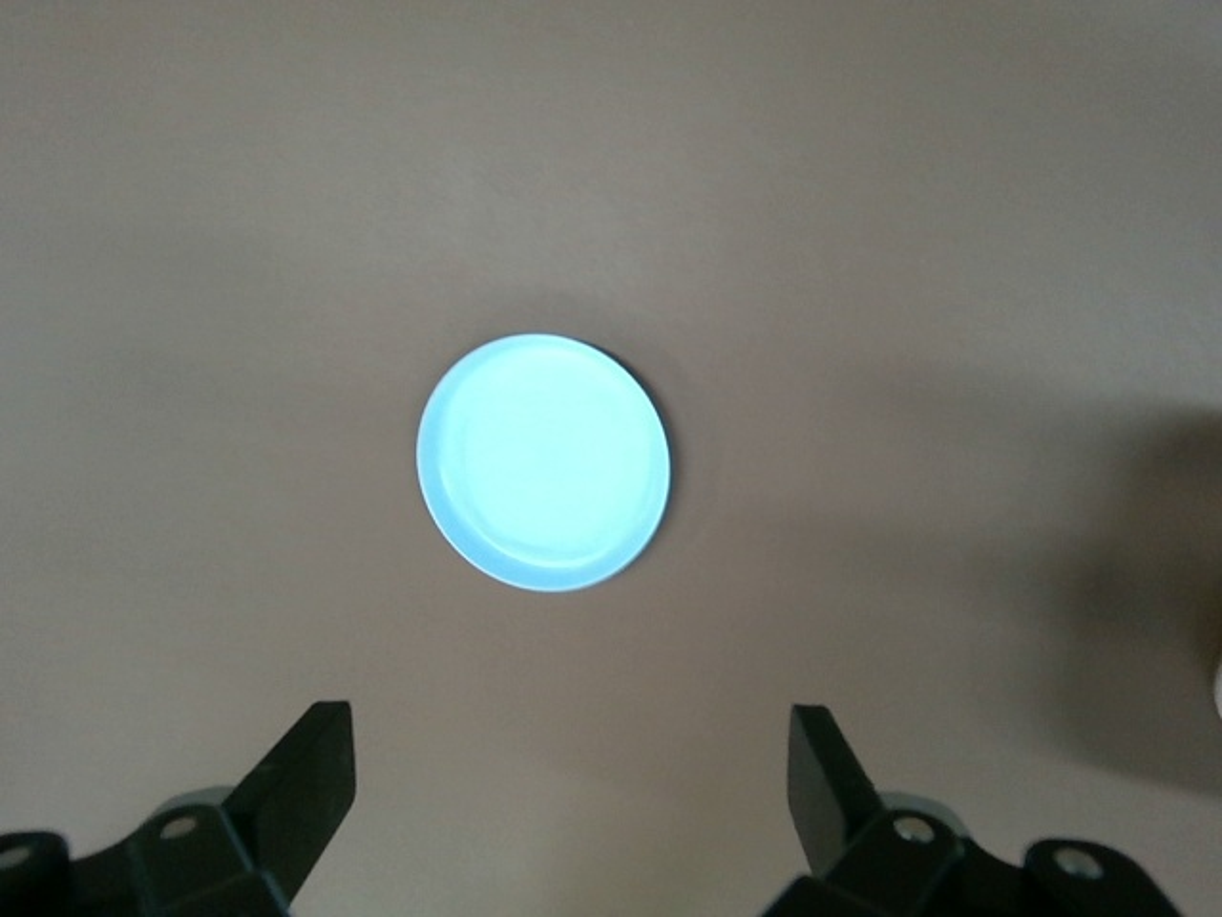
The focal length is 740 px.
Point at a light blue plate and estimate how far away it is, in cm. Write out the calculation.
Position in the image: (541, 447)
Opposite edges: (451, 369), (636, 554)
Apparent span = sqrt((636 - 451)^2 + (554 - 369)^2) = 262 px
True span ≈ 18.6 cm
Distance from the camera = focal length * true span / apparent span = 740 * 18.6 / 262 = 52.5 cm
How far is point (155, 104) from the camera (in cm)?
54.7
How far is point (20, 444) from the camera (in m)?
0.633
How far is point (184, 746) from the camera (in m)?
0.667
